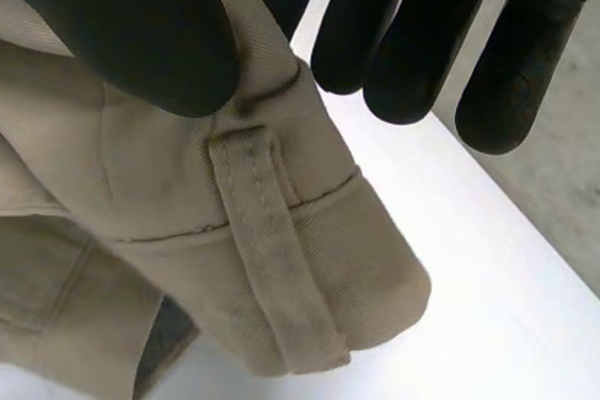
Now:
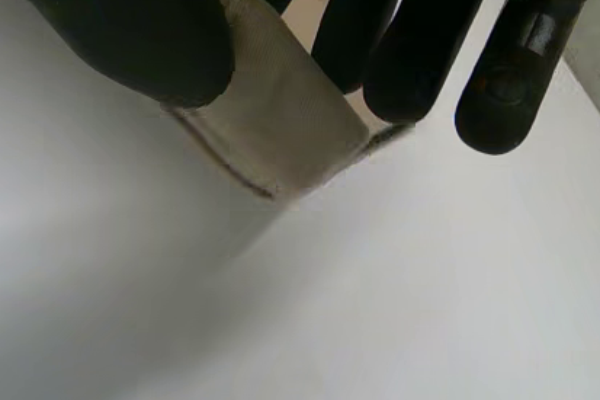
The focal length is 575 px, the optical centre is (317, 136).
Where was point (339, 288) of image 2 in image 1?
out of view
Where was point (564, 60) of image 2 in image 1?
[517, 207]
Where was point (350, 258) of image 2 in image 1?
out of view
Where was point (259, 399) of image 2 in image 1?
out of view
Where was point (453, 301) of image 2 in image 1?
out of view
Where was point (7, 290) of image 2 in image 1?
out of view
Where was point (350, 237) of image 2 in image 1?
out of view
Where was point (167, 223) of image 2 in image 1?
out of view
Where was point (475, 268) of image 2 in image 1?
out of view
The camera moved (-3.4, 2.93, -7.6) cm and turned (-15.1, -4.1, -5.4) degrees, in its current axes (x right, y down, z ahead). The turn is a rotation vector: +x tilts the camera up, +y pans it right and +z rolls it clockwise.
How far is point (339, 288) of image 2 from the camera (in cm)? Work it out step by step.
Match in image 1: out of view, so can't triangulate
Depth by eye: about 32.9 cm
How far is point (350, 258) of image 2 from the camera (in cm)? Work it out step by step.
Match in image 1: out of view, so can't triangulate
Depth by eye: about 34.5 cm
